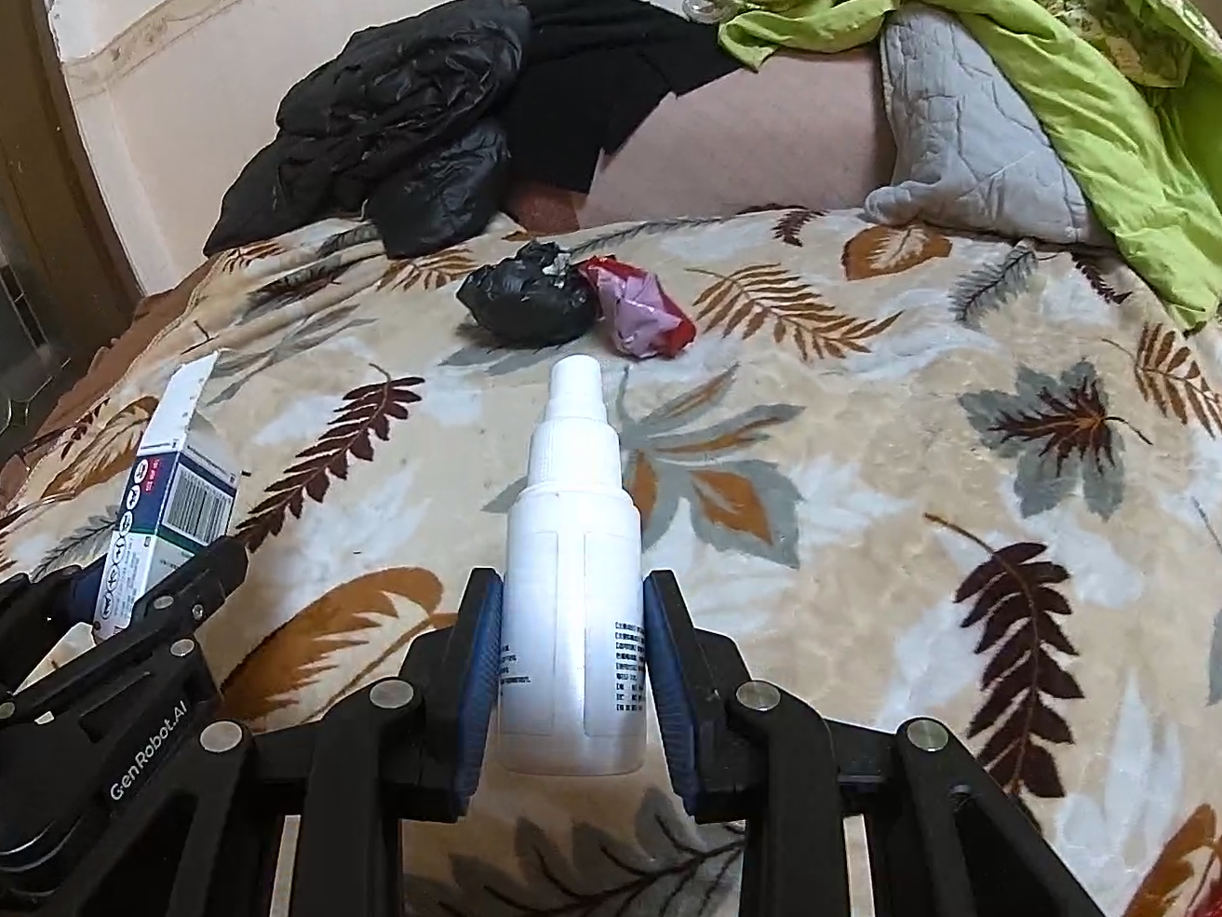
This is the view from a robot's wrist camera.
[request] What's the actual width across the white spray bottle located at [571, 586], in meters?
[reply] 0.028
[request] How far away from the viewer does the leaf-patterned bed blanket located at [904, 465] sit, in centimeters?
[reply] 25.4
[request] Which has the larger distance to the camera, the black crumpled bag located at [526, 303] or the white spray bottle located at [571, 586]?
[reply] black crumpled bag
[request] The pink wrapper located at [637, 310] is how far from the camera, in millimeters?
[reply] 331
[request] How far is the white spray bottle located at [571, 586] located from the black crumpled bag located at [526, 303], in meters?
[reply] 0.296
